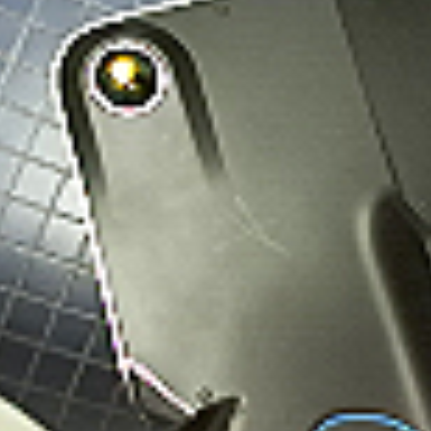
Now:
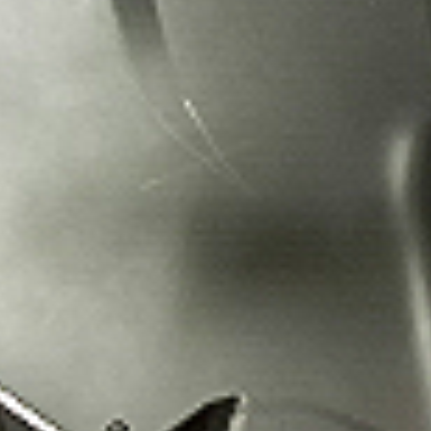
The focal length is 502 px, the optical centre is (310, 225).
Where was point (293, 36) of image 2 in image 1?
[296, 157]
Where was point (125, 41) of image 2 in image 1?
[204, 170]
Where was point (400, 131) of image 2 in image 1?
[363, 205]
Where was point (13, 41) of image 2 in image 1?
[148, 176]
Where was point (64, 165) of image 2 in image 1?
[173, 239]
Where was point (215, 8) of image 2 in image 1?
[251, 147]
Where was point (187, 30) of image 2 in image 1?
[236, 161]
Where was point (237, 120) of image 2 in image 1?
[267, 207]
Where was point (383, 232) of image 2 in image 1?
[360, 267]
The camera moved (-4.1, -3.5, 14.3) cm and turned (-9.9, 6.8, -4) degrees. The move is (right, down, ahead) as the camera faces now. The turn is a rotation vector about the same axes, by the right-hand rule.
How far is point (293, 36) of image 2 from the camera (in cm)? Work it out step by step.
Same point in image 1: (296, 157)
Lens distortion: small
With the camera's turn undone = (296, 157) rotated by (9.9, -6.8, 4) degrees = (242, 61)
Parallax in x = 242 − 293 = -51 px
Pixels from centre = 242 − 310 = -68 px
Depth = (focal length × move right − pixels from centre × move ahead) / parallax = (502 × (-4.1) − (-68) × 14.3) / (-51) = (-2058.2 − (-972.4)) / (-51) = -1085.8 / (-51) = 21.3 cm
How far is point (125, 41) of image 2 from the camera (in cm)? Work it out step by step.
Same point in image 1: (204, 170)
Lens distortion: small
With the camera's turn undone = (204, 170) rotated by (9.9, -6.8, 4) degrees = (142, 66)
Parallax in y = 66 − 41 = 25 px
Pixels from centre = 66 − 225 = -159 px
Depth = (focal length × move down − pixels from centre × move ahead) / parallax = (502 × (-3.5) − (-159) × 14.3) / 25 = (-1757 − (-2273.7)) / 25 = 516.7 / 25 = 20.7 cm
